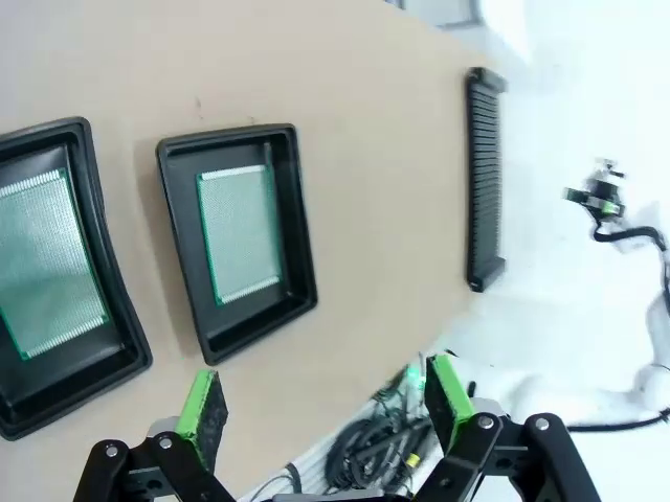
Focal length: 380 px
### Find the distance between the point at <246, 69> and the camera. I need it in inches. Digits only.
12.3

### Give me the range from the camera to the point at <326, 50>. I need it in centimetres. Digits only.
38.5

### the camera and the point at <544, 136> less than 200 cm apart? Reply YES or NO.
YES

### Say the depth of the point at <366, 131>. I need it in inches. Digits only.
18.0

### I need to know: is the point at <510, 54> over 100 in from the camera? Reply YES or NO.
NO

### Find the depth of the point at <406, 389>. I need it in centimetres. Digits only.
93.9

